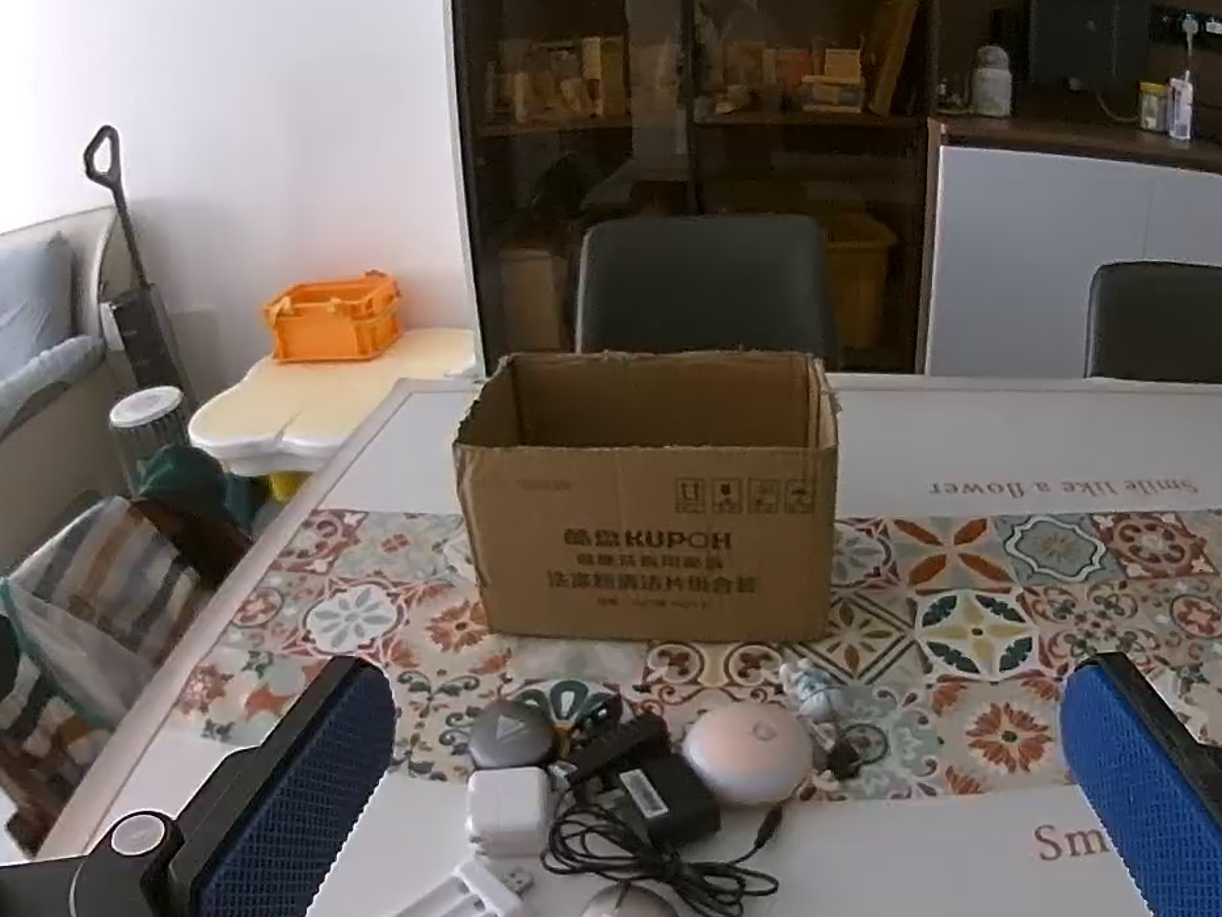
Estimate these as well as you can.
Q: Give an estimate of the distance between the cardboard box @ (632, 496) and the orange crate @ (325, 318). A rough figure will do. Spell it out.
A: one hundred forty-four centimetres
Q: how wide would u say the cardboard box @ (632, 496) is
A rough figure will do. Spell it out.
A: twenty-three centimetres
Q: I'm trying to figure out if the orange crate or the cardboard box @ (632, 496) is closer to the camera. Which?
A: the cardboard box
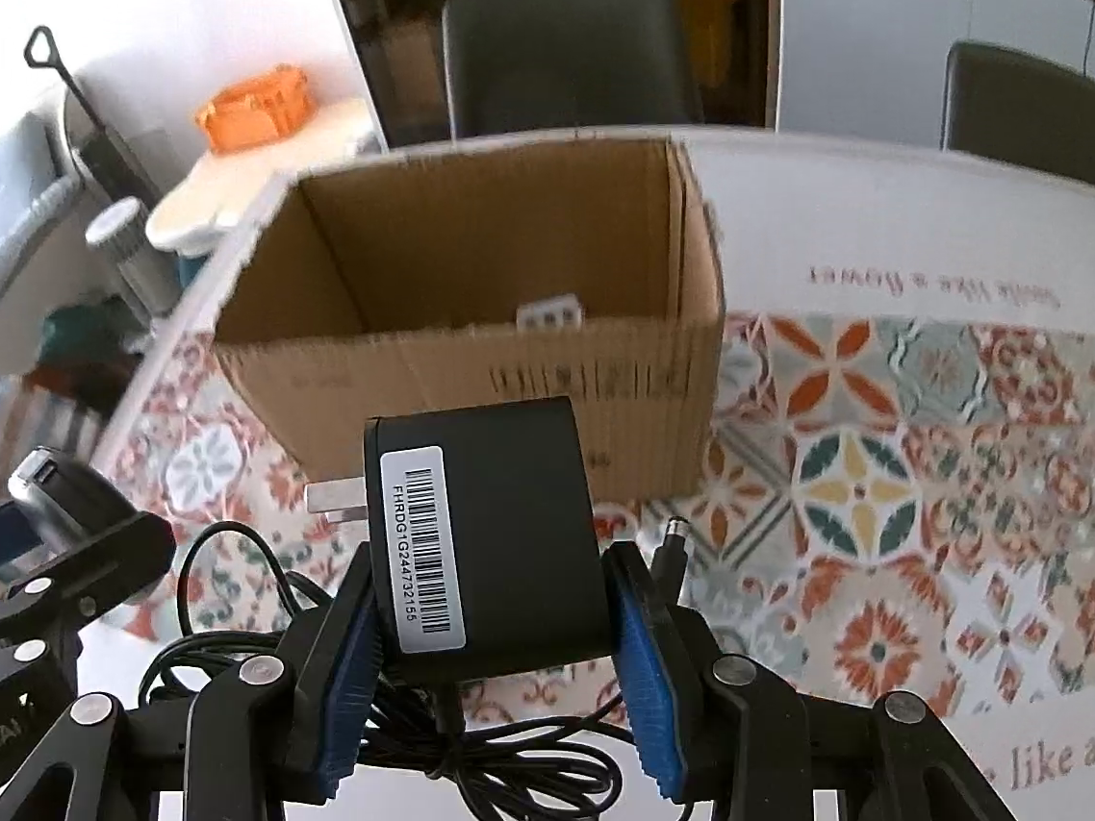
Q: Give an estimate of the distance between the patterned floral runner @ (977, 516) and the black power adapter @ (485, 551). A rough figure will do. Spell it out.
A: thirty-five centimetres
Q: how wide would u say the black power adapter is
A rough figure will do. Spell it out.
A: four centimetres
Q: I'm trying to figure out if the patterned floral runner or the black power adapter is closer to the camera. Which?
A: the black power adapter
